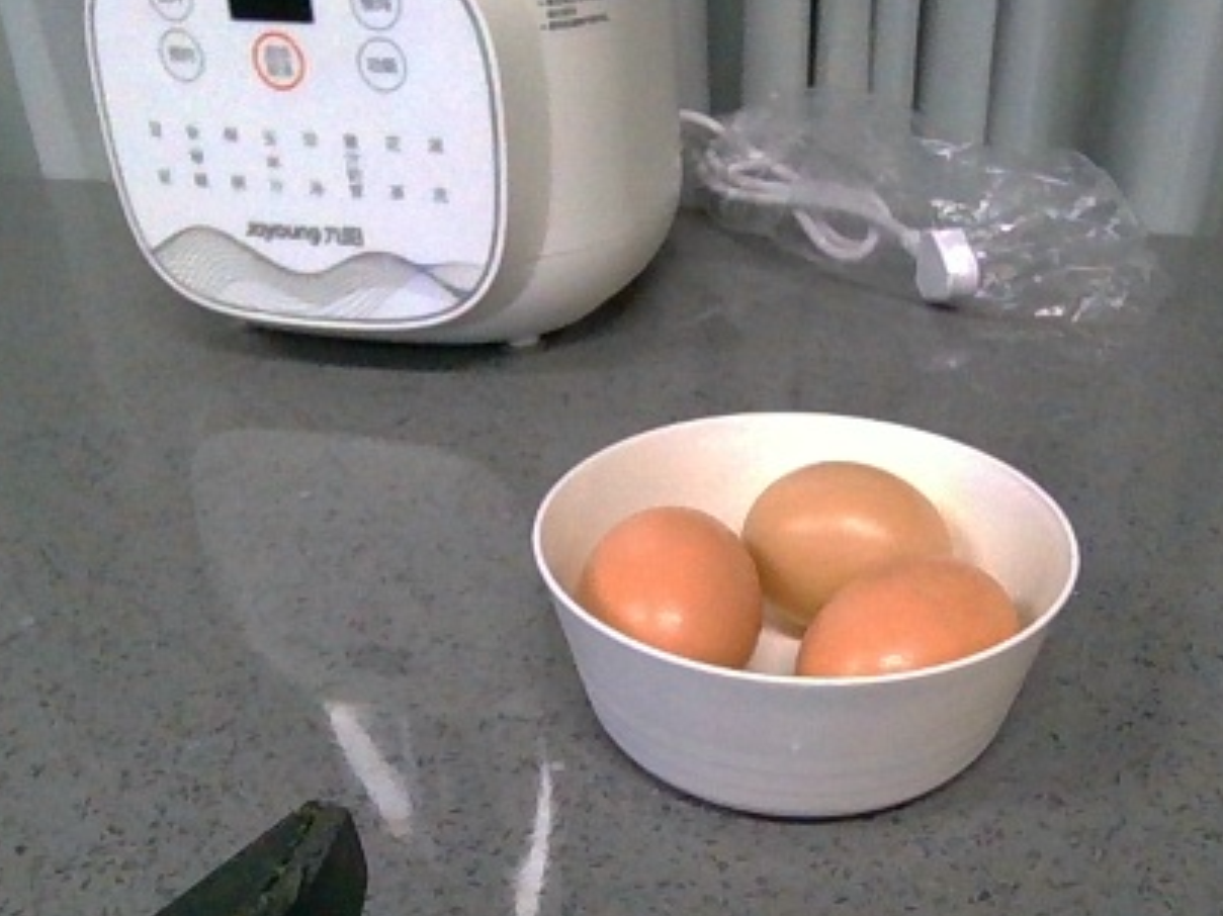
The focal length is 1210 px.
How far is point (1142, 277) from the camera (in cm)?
52.9
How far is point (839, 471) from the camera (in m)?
0.293
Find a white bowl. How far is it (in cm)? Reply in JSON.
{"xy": [763, 738], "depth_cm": 22.8}
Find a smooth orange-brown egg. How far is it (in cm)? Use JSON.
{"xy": [836, 523], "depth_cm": 28.0}
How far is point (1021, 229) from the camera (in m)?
0.522
